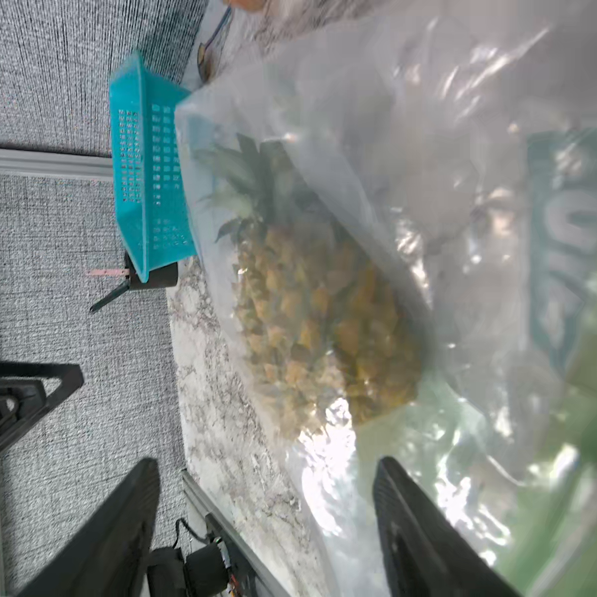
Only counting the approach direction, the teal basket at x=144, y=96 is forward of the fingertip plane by 0.372 m.
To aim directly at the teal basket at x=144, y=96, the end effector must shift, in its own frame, up.
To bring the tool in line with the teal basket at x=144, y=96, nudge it left.
